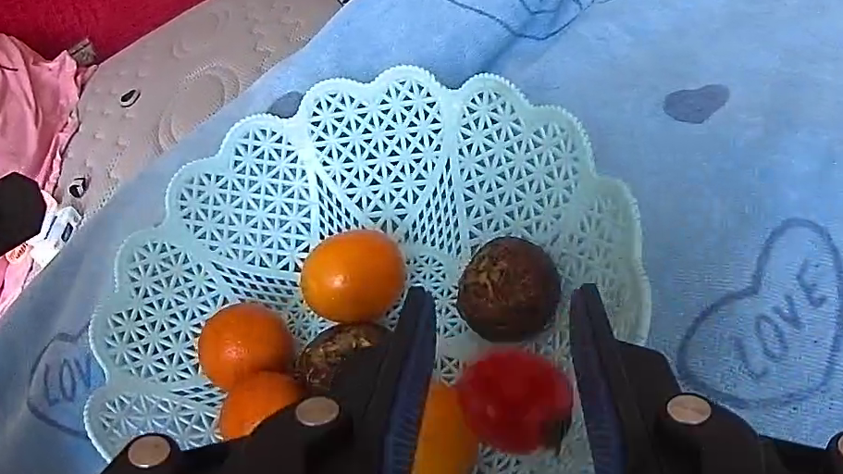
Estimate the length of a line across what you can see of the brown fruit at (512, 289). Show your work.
Physical size ≈ 3.6 cm
Edges: (458, 289), (559, 289)
Size in the image = 559 - 458 = 101 px
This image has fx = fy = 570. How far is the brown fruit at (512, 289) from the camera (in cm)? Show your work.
Depth = focal length · physical size / size in the image = 570 · 3.6 / 101 = 20.3 cm
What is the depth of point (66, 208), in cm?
106.4
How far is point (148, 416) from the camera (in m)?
0.176
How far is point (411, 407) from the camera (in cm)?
9.1
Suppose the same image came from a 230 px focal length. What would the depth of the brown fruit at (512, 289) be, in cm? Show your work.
Depth = focal length · physical size / size in the image = 230 · 3.6 / 101 = 8.2 cm
